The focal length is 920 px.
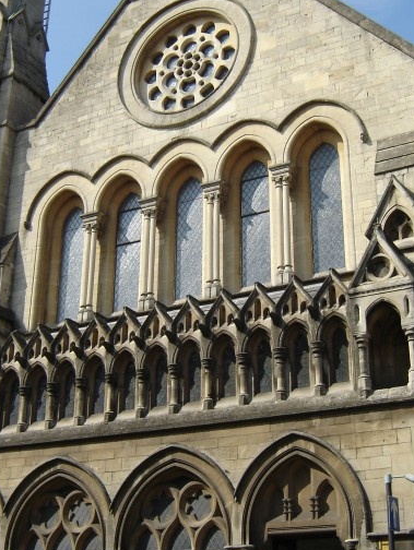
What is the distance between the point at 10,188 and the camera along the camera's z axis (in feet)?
78.4

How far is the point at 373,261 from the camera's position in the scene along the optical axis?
1617cm

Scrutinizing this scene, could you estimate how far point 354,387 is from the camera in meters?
15.6

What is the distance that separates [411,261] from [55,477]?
8018 mm

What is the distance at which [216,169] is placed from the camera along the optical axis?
20557 millimetres

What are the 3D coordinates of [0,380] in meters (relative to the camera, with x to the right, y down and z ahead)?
(-4.42, 2.25, 19.85)

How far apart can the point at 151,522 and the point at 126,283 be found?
6068 mm

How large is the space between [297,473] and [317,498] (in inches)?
24.5

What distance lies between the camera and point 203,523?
54.6 feet

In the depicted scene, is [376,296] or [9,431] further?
[9,431]

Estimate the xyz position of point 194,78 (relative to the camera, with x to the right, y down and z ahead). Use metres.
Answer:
(-0.29, -4.81, 22.37)

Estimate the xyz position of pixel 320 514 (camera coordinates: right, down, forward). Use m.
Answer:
(1.88, 3.96, 15.53)

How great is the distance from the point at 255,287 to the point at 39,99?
11.5 meters

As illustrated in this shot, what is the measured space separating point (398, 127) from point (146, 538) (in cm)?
936

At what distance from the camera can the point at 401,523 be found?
1427cm

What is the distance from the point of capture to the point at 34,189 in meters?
23.3

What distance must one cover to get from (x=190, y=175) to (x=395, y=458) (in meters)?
9.33

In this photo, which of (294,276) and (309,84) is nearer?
(294,276)

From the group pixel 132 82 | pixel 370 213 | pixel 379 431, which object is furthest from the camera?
pixel 132 82

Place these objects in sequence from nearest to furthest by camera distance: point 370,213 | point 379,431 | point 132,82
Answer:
point 379,431, point 370,213, point 132,82

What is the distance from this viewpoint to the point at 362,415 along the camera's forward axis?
1519 cm

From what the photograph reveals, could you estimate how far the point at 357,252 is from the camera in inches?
711
